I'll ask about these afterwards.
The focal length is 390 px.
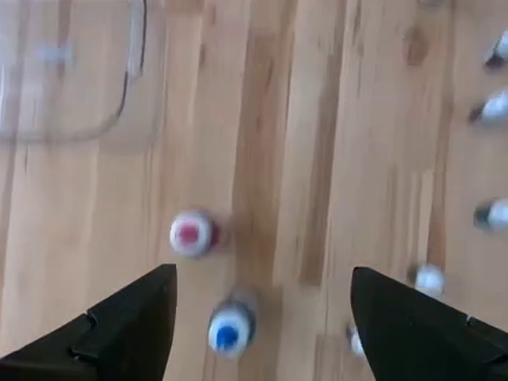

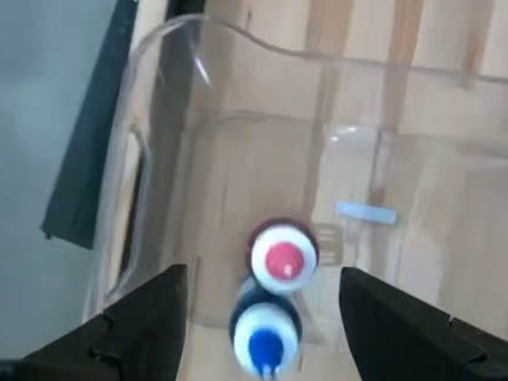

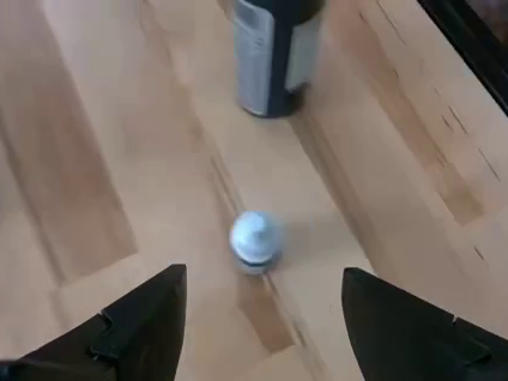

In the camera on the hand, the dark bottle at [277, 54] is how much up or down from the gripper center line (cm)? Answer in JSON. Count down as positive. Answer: {"down_cm": -6.4}
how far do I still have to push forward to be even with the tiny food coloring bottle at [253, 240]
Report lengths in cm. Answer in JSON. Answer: {"value_cm": 2.0}
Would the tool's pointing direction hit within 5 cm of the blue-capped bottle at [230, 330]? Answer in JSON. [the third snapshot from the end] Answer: {"value": false}
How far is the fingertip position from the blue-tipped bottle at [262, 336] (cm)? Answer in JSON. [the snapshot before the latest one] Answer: {"value_cm": 5.5}
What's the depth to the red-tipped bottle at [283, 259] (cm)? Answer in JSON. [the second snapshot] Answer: {"value_cm": 16.1}
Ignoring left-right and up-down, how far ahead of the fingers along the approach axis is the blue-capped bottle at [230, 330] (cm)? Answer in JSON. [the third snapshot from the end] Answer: {"value_cm": 12.4}
